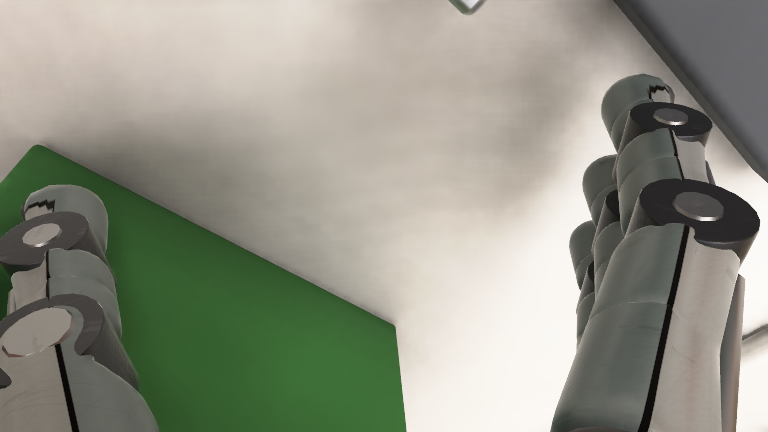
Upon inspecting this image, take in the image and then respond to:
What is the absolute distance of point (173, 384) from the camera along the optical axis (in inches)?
4.70

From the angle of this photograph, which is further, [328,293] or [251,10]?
[328,293]

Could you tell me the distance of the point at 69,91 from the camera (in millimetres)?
129

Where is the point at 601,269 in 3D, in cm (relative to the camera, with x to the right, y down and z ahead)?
(4.0, 1.0, 9.5)

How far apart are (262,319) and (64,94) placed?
0.079m

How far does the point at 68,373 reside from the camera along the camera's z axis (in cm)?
7.2

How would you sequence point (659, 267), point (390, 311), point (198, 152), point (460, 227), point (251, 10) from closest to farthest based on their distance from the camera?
point (659, 267), point (251, 10), point (198, 152), point (460, 227), point (390, 311)

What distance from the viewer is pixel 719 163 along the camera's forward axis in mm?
158

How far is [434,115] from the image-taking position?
0.140m

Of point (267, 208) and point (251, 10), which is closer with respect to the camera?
point (251, 10)

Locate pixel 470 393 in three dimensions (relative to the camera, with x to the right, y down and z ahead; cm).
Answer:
(3.9, 8.0, 23.1)

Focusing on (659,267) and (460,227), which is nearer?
(659,267)

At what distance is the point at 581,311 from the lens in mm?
113

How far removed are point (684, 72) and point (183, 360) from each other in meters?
0.135

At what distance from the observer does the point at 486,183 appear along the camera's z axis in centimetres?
15.6

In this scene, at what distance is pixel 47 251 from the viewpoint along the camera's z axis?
0.095 metres

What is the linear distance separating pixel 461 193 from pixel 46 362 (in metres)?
0.115

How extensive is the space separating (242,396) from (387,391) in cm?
5.5

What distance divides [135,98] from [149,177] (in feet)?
0.081

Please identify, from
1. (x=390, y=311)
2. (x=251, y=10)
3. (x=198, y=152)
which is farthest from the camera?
(x=390, y=311)

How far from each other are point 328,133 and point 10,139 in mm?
84

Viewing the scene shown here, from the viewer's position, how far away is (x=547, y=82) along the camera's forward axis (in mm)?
136

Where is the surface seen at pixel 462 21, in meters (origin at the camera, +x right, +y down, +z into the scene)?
(0.019, -0.047, 0.124)
